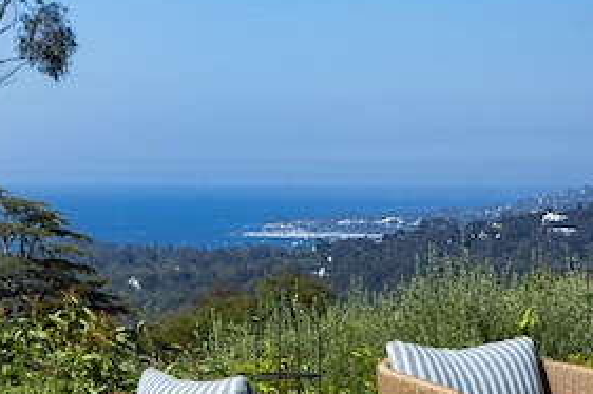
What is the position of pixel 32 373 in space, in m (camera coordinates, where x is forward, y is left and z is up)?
(7.51, 1.13, -0.76)

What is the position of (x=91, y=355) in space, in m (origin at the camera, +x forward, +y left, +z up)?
(7.70, 0.90, -0.69)

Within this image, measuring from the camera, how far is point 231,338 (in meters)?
9.61

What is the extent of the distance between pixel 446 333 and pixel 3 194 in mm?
9230

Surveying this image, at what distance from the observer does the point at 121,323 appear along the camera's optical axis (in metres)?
8.49

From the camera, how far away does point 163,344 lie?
432 inches

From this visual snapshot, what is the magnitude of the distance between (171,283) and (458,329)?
15178 mm

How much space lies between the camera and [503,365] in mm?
5941

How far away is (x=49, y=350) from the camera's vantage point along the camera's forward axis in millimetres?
7754

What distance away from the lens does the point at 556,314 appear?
9.03 meters

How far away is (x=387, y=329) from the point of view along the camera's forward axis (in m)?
8.78

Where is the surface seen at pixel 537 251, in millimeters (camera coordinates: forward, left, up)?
(10362, -1386, -320)

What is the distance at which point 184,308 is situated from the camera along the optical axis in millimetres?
15749

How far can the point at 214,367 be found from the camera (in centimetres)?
890
